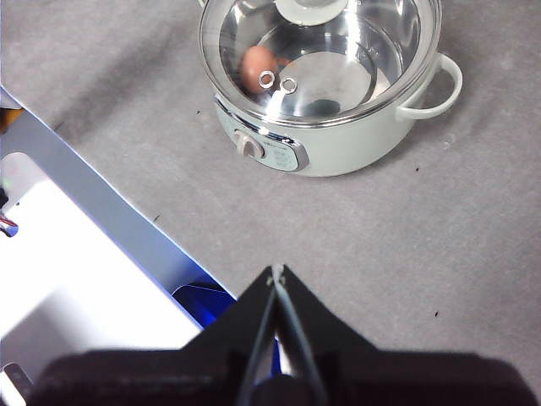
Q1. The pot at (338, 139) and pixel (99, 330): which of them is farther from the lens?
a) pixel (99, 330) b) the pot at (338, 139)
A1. a) pixel (99, 330)

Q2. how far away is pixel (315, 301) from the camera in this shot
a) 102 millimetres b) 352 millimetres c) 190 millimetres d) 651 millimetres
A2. a) 102 millimetres

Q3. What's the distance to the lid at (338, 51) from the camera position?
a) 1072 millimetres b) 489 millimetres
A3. b) 489 millimetres

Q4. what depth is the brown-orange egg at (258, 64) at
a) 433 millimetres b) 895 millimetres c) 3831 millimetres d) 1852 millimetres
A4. a) 433 millimetres

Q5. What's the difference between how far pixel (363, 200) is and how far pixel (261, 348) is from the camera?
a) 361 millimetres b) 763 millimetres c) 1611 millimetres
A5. a) 361 millimetres

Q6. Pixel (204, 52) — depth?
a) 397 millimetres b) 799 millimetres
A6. a) 397 millimetres

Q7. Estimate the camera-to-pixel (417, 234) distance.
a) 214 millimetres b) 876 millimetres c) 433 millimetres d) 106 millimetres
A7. c) 433 millimetres

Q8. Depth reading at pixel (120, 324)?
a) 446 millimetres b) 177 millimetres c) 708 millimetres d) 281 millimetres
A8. a) 446 millimetres

